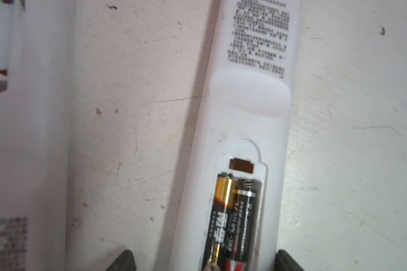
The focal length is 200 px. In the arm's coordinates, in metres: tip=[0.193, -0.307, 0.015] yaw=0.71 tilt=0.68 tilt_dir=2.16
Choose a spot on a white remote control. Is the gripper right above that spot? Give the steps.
White remote control: pixel (250, 107)
Going straight down, the gripper lands at: (203, 265)
Error right in the image ≈ 0.022 m
Error up in the image ≈ 0.070 m
Image right, in the arm's axes = (cos(yaw), sin(yaw)) = (cos(0.71), sin(0.71)) = (0.758, 0.652)
Image up, in the arm's axes = (-sin(yaw), cos(yaw)) = (-0.652, 0.758)
Move = error right × image right + error up × image up = 0.022 × (0.758, 0.652) + 0.070 × (-0.652, 0.758) = (-0.029, 0.067) m
Goal = tip + move = (0.193, -0.307) + (-0.029, 0.067) = (0.164, -0.240) m
Length of the move = √((-0.029)² + 0.067²) = 0.073 m
Lined up (within 0.02 m)? 0.073 ≥ 0.02, so no
